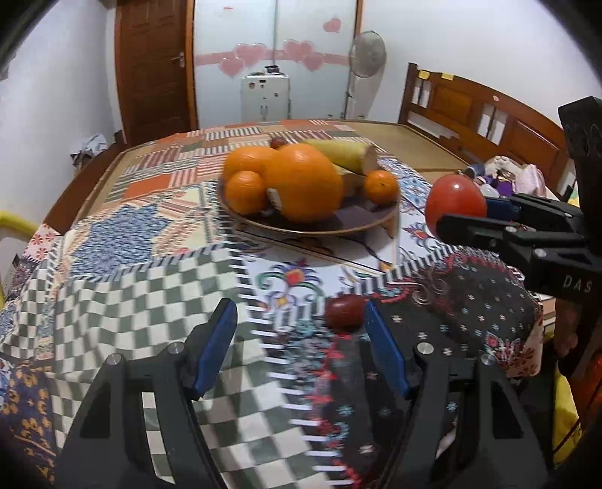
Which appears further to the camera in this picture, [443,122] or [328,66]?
[328,66]

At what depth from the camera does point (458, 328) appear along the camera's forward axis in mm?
134

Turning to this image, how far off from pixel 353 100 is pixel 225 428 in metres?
2.322

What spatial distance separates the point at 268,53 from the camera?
148.7 centimetres

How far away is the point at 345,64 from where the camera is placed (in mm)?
1726

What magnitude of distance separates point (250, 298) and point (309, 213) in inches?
2.89

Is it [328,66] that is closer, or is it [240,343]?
[240,343]

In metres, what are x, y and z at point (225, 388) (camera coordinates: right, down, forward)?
(-0.043, 0.082, 0.106)

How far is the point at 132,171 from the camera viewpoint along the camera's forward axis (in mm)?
731

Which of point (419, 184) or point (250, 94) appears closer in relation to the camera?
point (419, 184)

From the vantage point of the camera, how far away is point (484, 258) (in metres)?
0.193

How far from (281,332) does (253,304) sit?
2.9 centimetres

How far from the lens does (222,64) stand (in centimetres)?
144.1

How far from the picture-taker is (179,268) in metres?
0.171

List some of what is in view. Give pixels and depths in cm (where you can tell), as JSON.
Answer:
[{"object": "brown wooden door", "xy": [154, 63]}, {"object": "patchwork quilt", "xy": [150, 240], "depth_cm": 19.3}, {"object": "carved wooden headboard", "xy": [485, 109]}, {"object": "standing fan", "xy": [367, 52], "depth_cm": 125.5}, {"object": "small white appliance", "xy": [265, 98], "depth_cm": 146.1}]

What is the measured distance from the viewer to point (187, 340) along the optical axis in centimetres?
7.8

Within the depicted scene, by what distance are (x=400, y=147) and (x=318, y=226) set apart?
1.076 metres

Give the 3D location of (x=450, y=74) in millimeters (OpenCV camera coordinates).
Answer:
(925, -1044, 914)
